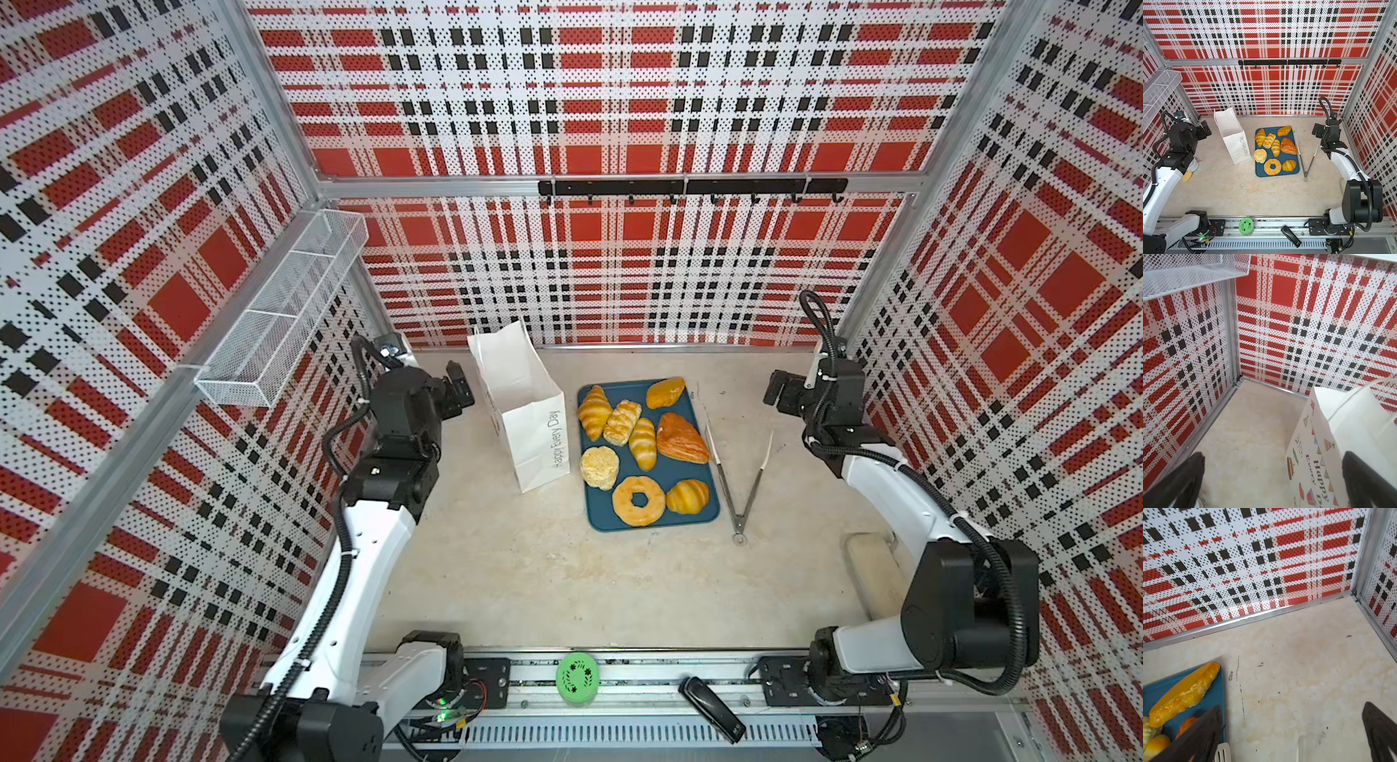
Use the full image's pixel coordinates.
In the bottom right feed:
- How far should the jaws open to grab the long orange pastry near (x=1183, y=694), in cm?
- Close to 5.7 cm.
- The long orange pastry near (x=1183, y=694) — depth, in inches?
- Depth: 10.7 in.
